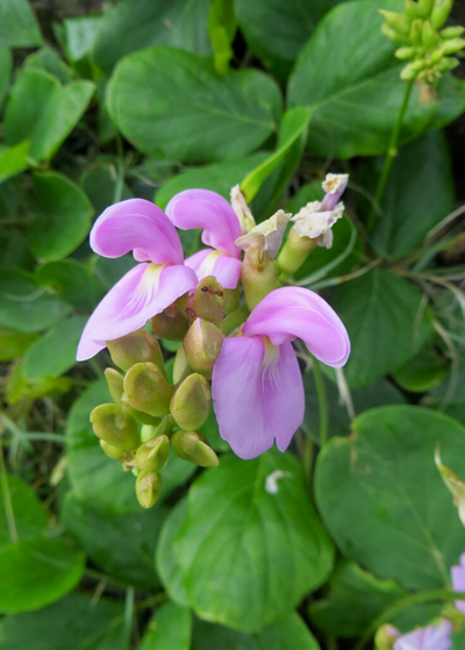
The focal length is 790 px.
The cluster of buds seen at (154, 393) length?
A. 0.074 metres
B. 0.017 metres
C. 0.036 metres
C. 0.036 metres
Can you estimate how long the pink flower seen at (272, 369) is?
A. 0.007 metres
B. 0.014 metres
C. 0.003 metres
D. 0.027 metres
D. 0.027 metres
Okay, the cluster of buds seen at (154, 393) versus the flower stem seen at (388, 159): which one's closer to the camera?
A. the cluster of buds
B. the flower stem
A. the cluster of buds
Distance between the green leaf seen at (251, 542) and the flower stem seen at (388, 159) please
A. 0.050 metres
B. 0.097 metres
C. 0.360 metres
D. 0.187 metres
B. 0.097 metres
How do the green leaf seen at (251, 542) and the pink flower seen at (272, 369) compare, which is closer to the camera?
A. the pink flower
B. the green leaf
A. the pink flower
